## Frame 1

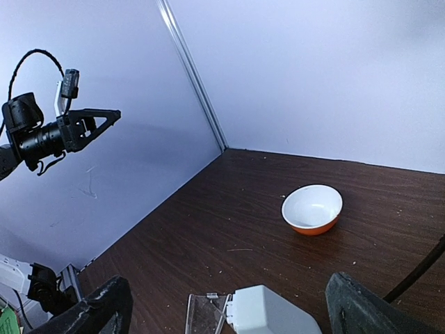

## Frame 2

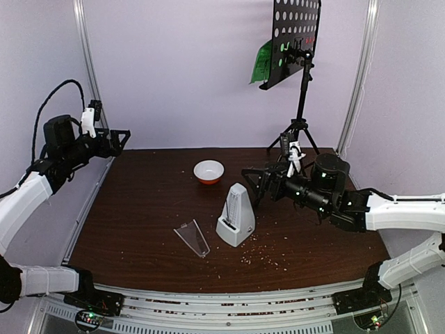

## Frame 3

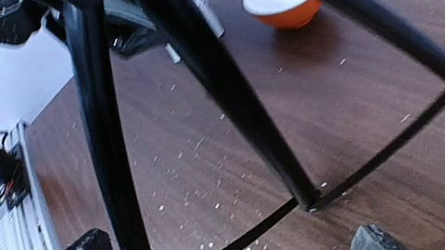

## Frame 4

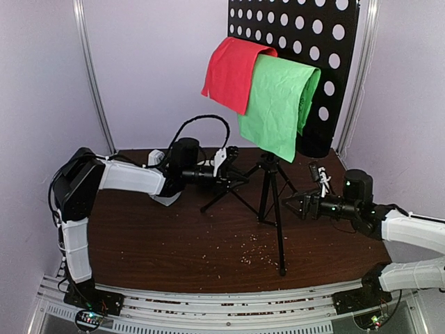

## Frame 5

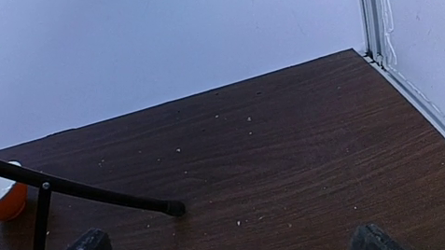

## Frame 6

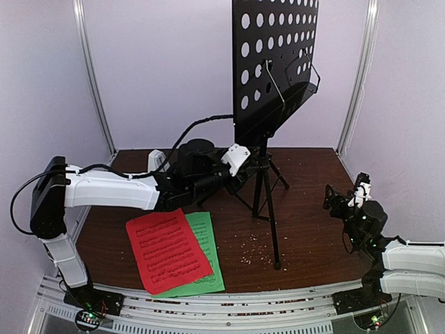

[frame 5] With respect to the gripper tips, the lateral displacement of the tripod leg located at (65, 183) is 0.139m to the left.
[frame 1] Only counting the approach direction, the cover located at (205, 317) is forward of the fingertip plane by 0.156m.
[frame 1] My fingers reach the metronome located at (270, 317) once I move 0.032m to the right, 0.080m down and 0.032m forward.
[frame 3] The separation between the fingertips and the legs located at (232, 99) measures 0.069m.
